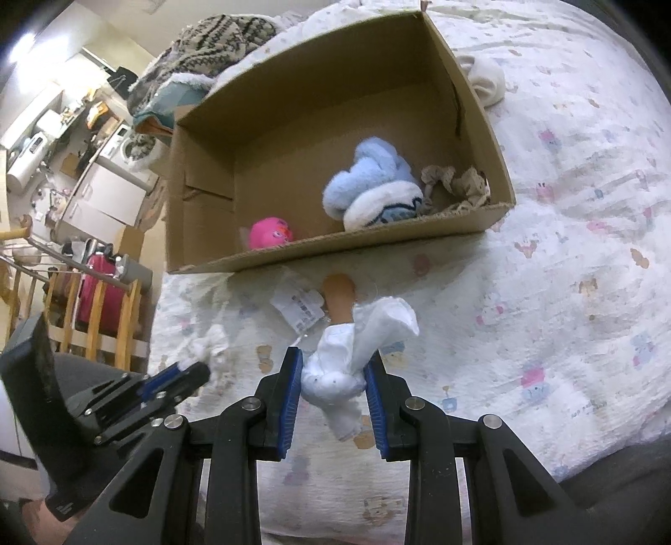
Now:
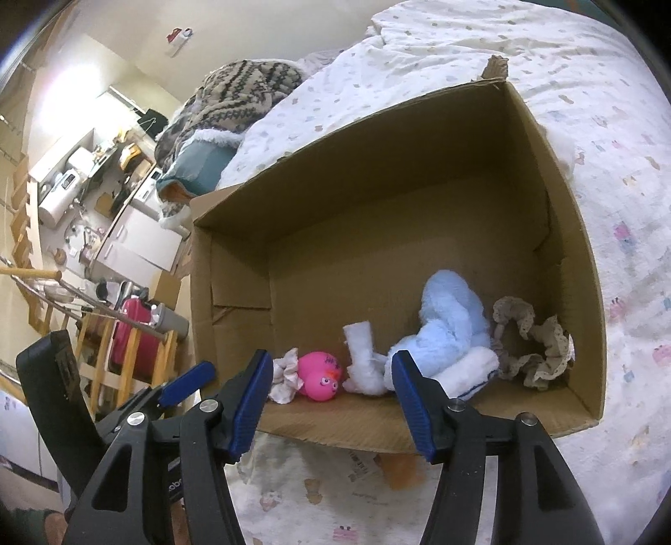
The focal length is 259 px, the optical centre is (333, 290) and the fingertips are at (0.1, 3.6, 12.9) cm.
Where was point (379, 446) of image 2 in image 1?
[324, 240]
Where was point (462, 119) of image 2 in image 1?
[391, 40]
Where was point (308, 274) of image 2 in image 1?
[267, 166]
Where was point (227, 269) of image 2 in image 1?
[200, 160]
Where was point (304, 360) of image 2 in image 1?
[259, 224]
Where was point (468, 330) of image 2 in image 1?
[391, 164]
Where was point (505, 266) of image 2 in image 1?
[431, 145]
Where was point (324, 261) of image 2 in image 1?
[281, 153]
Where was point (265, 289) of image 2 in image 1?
[230, 183]
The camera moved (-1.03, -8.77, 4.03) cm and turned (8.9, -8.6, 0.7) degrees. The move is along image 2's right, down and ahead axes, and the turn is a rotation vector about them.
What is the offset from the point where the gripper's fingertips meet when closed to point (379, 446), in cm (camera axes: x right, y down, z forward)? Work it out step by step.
Same point in image 1: (324, 240)
Lens distortion: too large to triangulate
Estimated depth ≈ 11.4 cm
Right of the camera ≈ 2.4 cm
Down from the camera ≈ 8.0 cm
From the fingertips = (right, down, depth) - fingertips = (2.4, 8.0, 11.4) - (0.1, 3.6, 12.9) = (2.3, 4.4, -1.5) cm
If I closed now, would that point be between the fingertips? no
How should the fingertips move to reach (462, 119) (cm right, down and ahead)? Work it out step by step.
Same point in image 1: (391, 40)
Lens distortion: too large to triangulate
Estimated depth ≈ 11.9 cm
Right of the camera ≈ 8.0 cm
Down from the camera ≈ -10.6 cm
From the fingertips = (right, down, depth) - fingertips = (8.0, -10.6, 11.9) - (0.1, 3.6, 12.9) = (7.9, -14.2, -1.0) cm
If I closed now, would that point be between the fingertips? no
